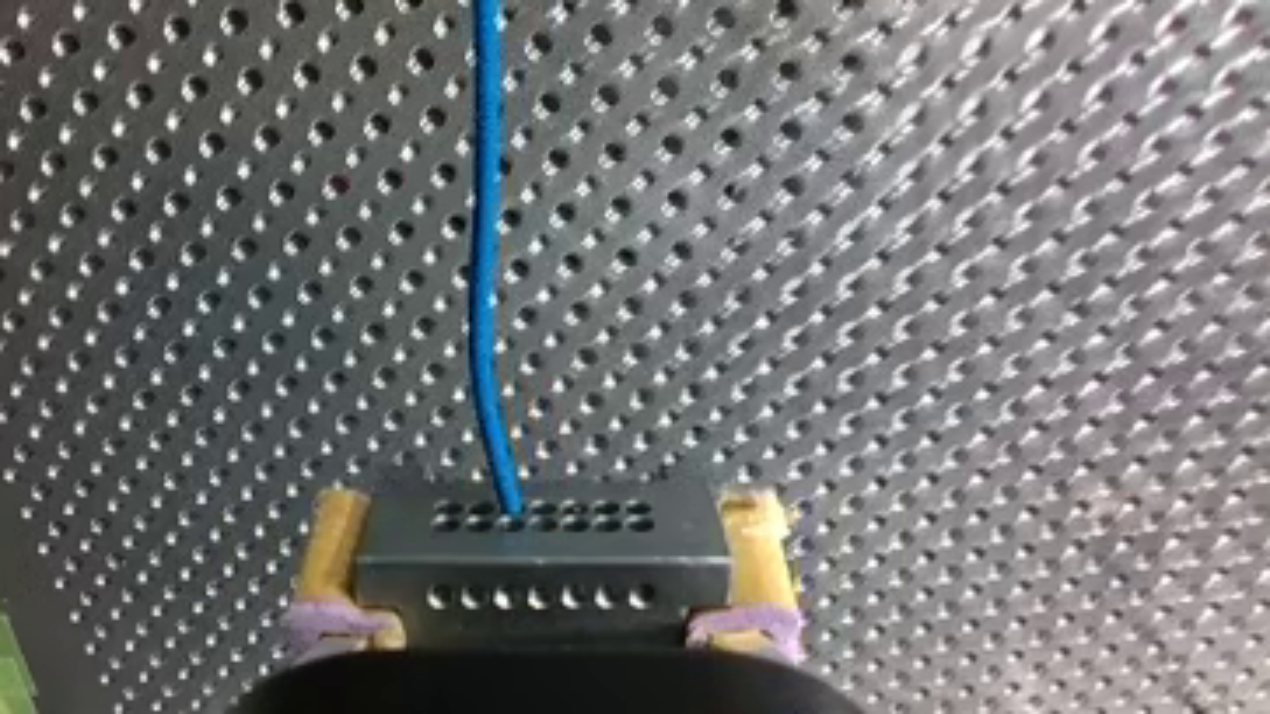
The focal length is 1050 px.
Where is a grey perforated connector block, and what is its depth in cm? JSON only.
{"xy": [586, 572], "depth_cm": 10.9}
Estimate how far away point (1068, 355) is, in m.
0.40
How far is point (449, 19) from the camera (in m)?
0.35
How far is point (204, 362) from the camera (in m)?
0.42
